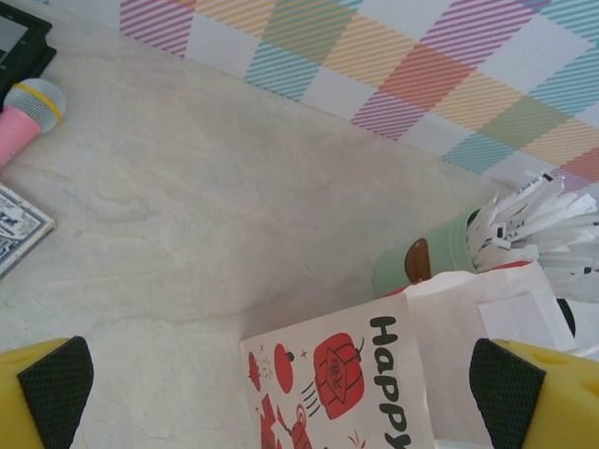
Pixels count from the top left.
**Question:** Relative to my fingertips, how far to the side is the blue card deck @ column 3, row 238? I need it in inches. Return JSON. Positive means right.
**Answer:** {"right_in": -10.0}

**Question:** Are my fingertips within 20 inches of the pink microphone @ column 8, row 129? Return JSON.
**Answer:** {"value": true}

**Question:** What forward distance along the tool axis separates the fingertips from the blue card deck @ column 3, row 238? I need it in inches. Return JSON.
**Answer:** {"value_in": 9.4}

